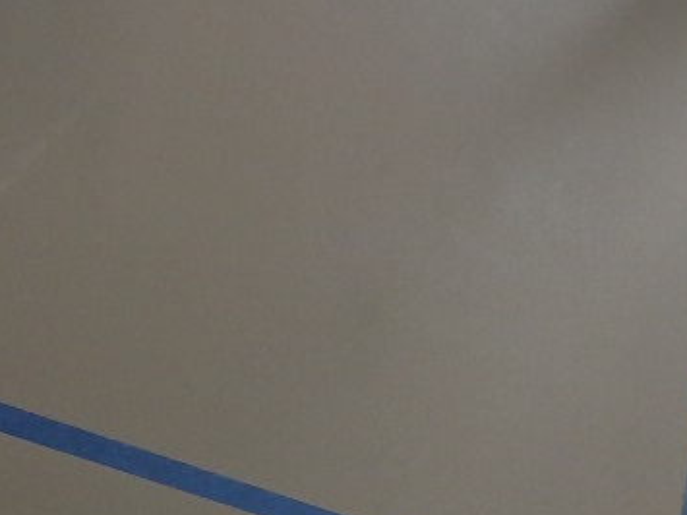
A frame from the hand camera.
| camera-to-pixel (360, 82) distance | 40.3 cm |
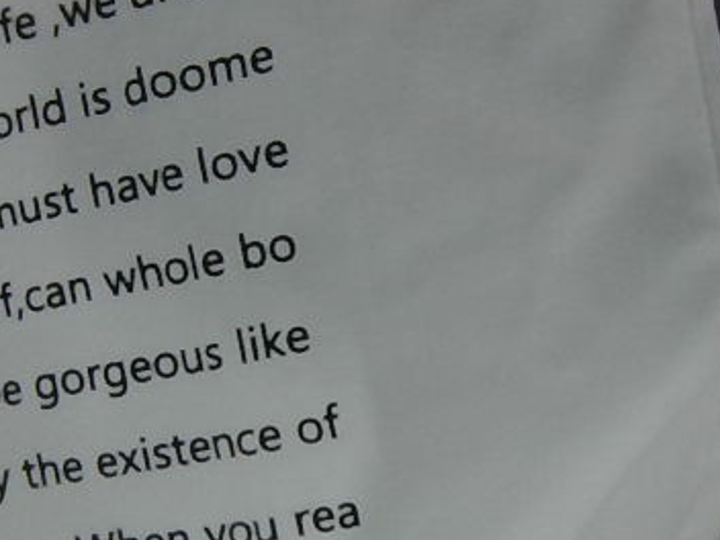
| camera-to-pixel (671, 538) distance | 20.3 cm |
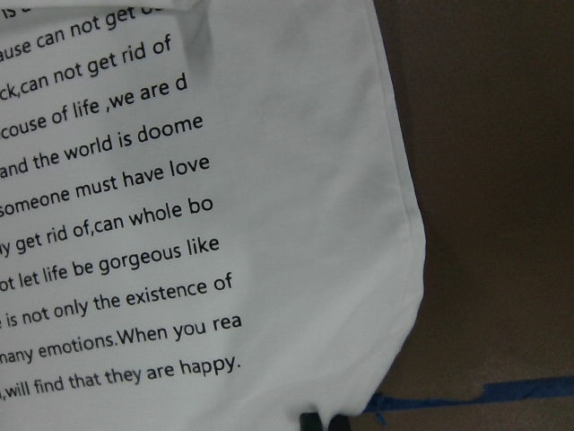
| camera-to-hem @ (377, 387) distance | 21.3 cm |
